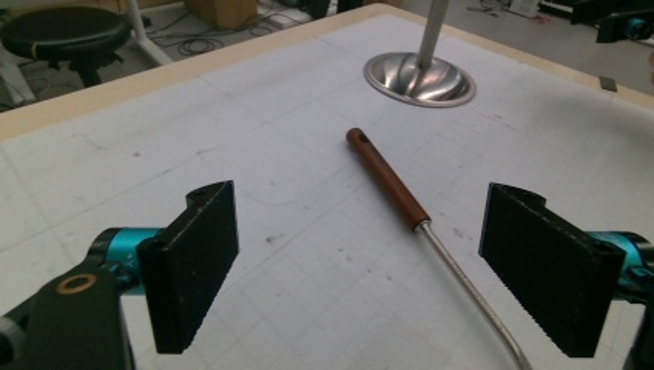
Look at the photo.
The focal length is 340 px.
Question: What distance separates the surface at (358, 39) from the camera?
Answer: Roughly 52.8 centimetres.

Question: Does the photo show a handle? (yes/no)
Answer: Yes.

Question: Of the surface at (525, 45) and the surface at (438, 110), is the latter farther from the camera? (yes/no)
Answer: No.

